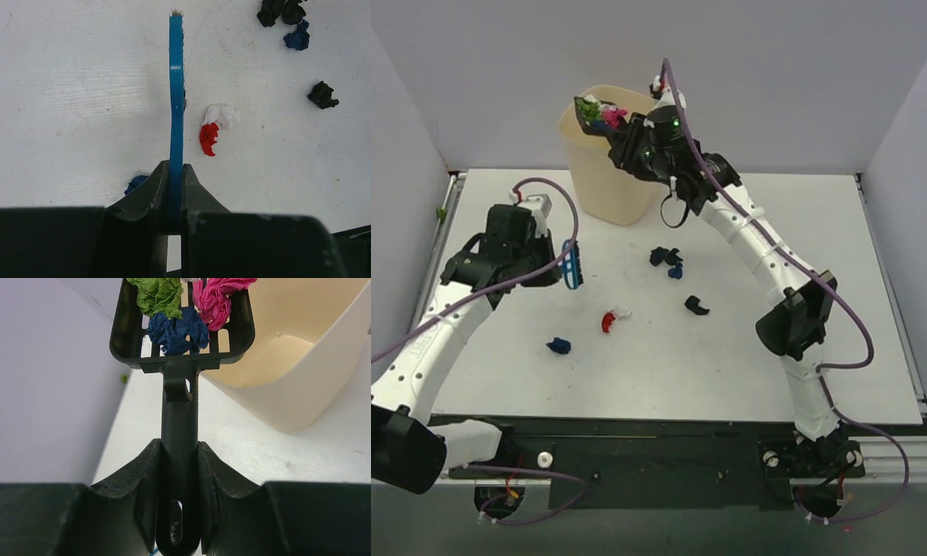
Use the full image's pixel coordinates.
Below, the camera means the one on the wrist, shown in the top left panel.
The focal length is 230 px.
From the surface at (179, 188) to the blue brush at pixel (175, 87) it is 6.1 cm.
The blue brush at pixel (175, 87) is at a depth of 14.0 cm.
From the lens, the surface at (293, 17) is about 33.6 cm away.
